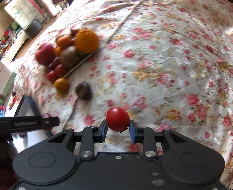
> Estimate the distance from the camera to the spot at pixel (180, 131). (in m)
0.167 metres
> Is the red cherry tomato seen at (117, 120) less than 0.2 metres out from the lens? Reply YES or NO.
YES
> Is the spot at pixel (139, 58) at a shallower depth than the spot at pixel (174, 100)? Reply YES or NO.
NO
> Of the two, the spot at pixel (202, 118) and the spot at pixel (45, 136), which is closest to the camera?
The spot at pixel (202, 118)
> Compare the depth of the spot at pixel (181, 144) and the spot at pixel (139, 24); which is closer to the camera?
The spot at pixel (181, 144)
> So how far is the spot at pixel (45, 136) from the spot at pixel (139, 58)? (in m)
0.334 metres
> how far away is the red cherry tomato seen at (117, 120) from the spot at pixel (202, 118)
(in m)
0.168 metres
